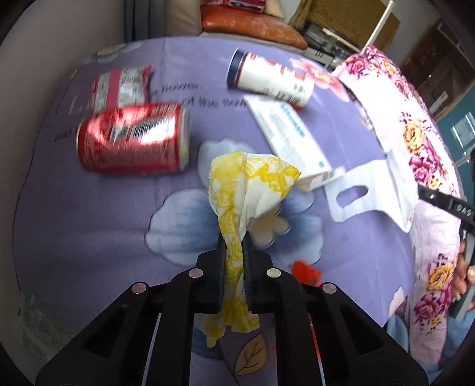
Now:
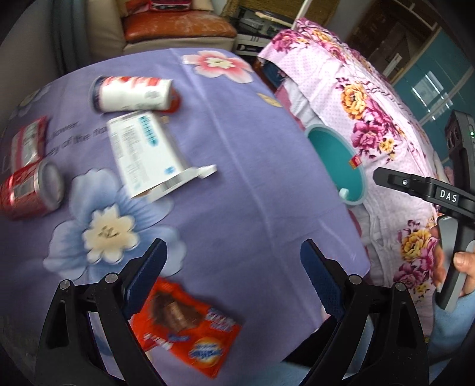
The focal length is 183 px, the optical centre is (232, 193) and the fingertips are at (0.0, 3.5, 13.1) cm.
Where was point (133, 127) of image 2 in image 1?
[277, 111]
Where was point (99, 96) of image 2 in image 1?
[242, 69]
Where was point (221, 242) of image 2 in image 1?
[346, 237]
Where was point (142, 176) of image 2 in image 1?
[299, 162]
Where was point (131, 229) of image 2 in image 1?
[278, 213]
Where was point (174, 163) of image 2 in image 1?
[323, 159]
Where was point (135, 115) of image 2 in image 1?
[272, 100]
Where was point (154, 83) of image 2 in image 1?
[302, 78]
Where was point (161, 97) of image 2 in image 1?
[305, 94]
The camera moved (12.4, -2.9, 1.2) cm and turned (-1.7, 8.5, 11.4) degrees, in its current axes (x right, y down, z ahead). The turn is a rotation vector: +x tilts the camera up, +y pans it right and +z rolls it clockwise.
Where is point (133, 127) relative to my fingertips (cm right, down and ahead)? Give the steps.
Same point in image 1: (277, 111)
Lens distortion: too large to triangulate
Depth by eye ≈ 19.0 cm
Right of the camera ≈ -12.1 cm
Down from the camera ≈ -8.1 cm
From the fingertips = (right, down, depth) − fingertips = (-12.1, -8.1, 19.0) − (0.0, 3.5, 13.1) = (-12.1, -11.6, 5.9) cm
Between the fingers? no
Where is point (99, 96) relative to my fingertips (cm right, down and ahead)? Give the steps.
Same point in image 1: (242, 69)
Lens distortion: too large to triangulate
Depth by eye ≈ 16.3 cm
Right of the camera ≈ -16.9 cm
Down from the camera ≈ -12.4 cm
From the fingertips = (right, down, depth) − fingertips = (-16.9, -12.4, 16.3) − (0.0, 3.5, 13.1) = (-16.9, -15.9, 3.2) cm
Between the fingers? no
